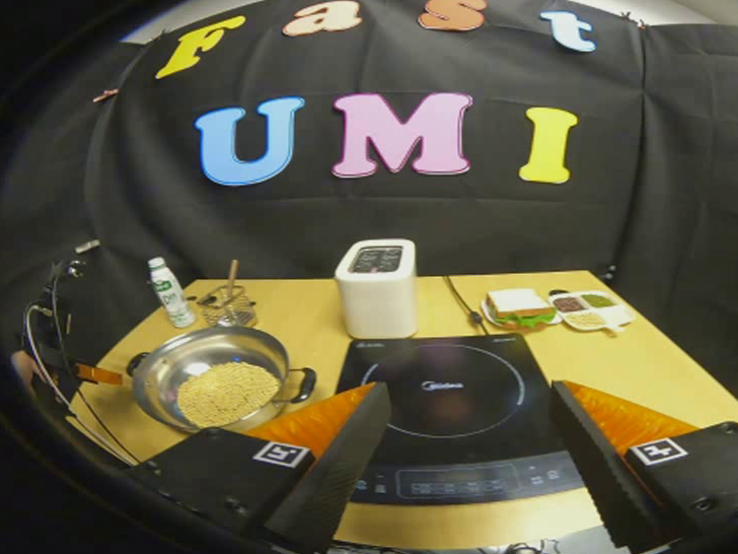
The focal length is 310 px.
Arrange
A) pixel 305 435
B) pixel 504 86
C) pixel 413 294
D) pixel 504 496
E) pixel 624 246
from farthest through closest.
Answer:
pixel 624 246
pixel 504 86
pixel 413 294
pixel 504 496
pixel 305 435

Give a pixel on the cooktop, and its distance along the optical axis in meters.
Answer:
(447, 370), 0.380 meters

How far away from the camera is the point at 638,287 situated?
0.74m

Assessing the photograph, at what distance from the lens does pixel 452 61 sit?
0.60 meters

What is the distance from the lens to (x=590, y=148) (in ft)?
2.17

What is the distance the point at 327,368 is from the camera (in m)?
0.48

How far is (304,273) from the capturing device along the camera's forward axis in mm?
960

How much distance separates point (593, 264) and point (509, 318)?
2.062 ft

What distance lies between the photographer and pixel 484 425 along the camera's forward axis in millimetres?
282

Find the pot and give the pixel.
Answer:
(169, 372)

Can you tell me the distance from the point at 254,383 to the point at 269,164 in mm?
670

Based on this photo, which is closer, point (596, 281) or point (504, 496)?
point (504, 496)

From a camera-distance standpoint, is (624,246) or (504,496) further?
(624,246)

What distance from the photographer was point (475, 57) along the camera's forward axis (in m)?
0.59

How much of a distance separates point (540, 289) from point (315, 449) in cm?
70.1

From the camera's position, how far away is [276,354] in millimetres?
450

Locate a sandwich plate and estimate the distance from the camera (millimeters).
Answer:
(517, 307), 499 millimeters

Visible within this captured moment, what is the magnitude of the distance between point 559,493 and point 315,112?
99.3cm

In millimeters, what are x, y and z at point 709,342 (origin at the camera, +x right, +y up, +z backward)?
(993, -236, -449)

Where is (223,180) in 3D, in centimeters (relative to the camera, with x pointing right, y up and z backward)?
(-49.9, 33.4, -82.7)

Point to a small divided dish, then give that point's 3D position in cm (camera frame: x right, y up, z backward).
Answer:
(591, 310), at (43.6, -7.9, -49.2)
